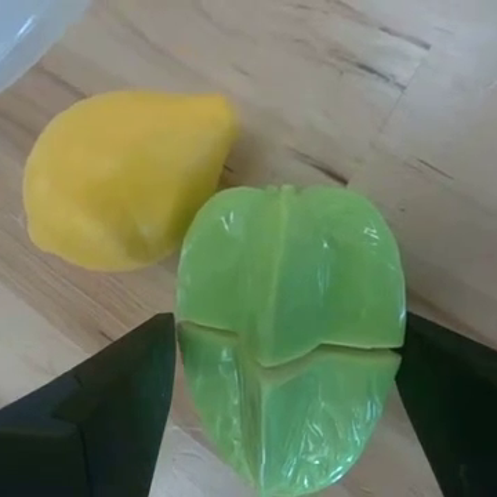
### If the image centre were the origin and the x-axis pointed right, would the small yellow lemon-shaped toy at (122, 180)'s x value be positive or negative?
Negative

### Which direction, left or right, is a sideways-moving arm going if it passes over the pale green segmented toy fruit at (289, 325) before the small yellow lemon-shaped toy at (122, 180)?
Left

